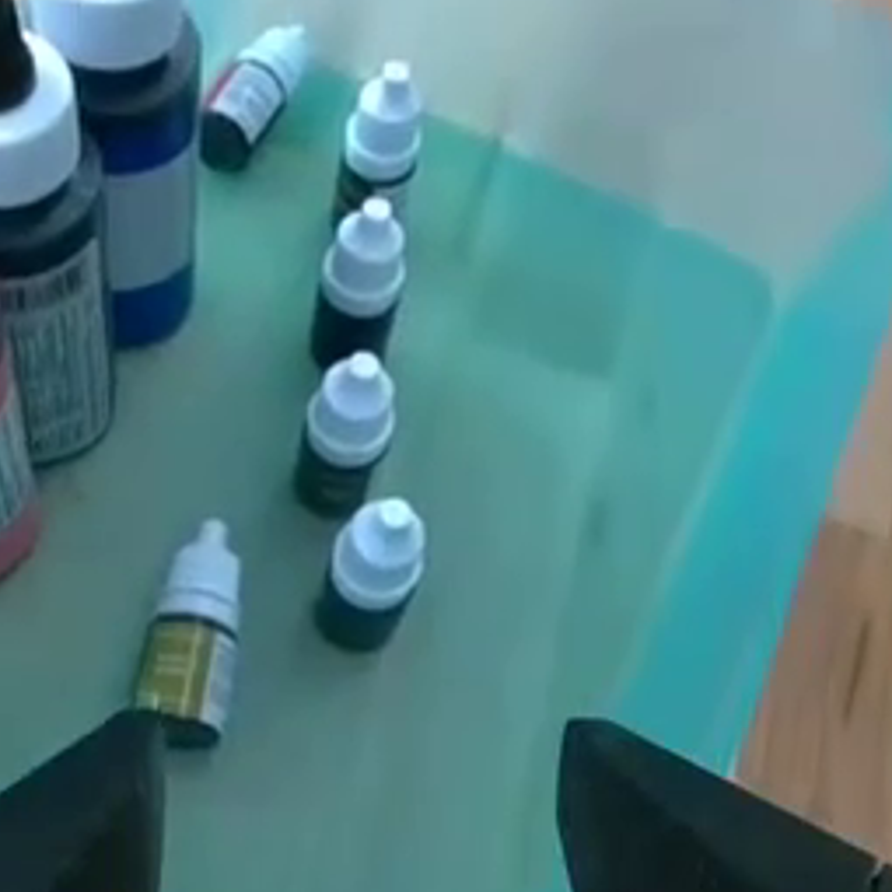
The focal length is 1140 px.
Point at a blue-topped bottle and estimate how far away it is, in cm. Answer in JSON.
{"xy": [113, 22], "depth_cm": 19.9}
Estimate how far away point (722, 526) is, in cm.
27.0
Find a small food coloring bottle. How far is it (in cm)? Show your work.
Pixel: (190, 652)
Opposite edges: (176, 746), (208, 521)
Apparent span = sqrt((208 - 176)^2 + (746 - 521)^2) = 227 px
True span ≈ 4.9 cm
Distance from the camera = focal length * true span / apparent span = 1140 * 4.9 / 227 = 24.6 cm
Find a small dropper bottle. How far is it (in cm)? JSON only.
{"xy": [362, 267], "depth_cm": 24.8}
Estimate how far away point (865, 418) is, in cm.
28.7
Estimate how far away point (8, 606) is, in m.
0.25
